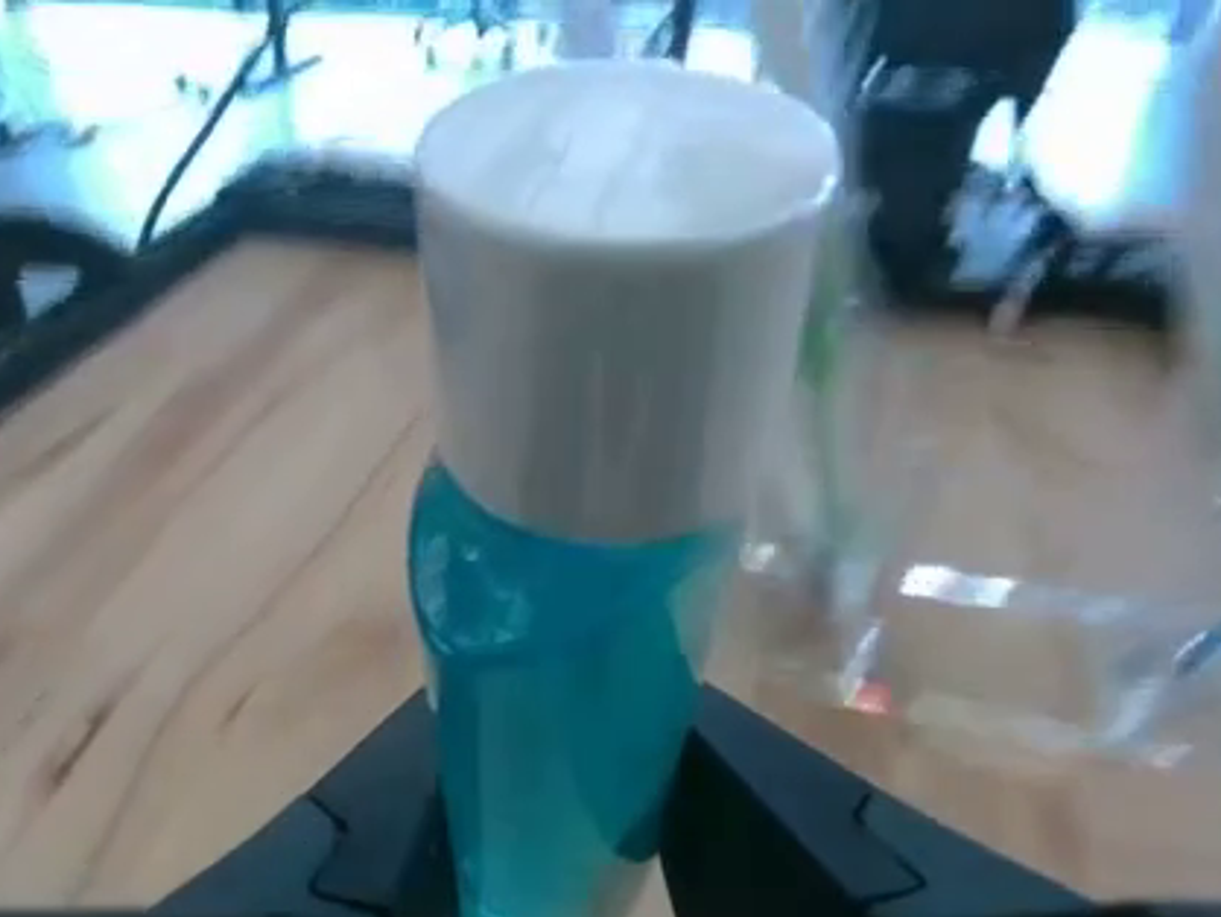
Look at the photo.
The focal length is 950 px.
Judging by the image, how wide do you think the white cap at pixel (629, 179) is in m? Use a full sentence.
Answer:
The breadth of the white cap at pixel (629, 179) is about 0.020 metres.
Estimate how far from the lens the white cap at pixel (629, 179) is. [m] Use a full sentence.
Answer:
As far as I can tell, the white cap at pixel (629, 179) is 0.046 metres from the camera.
